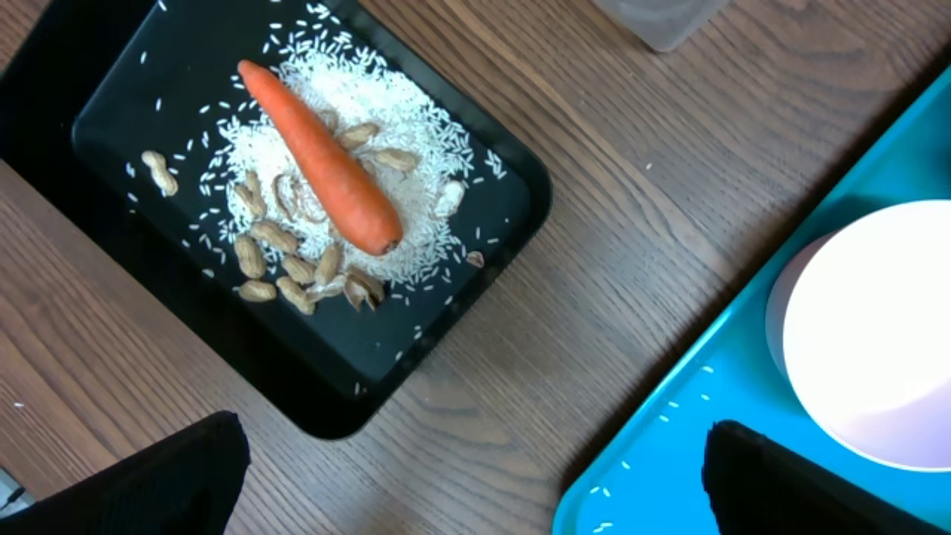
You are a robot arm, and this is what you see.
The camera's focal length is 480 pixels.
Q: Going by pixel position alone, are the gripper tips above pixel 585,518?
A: Yes.
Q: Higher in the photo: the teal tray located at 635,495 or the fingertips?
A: In the photo, the fingertips appear higher than the teal tray located at 635,495.
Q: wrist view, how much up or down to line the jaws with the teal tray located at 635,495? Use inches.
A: Shift 6.6 inches down to line up.
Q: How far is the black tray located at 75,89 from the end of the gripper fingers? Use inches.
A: Approximately 13.3 inches.
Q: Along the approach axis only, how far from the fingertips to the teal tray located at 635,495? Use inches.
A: The teal tray located at 635,495: 4.7 inches.
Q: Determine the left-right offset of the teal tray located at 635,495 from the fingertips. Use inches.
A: For the teal tray located at 635,495: 3.6 inches to the right.
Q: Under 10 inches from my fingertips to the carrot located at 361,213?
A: yes
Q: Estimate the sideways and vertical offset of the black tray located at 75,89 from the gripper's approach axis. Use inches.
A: To line the gripper up with the black tray located at 75,89 in its own frame, it should move 9.5 inches to the left and 1.7 inches up.
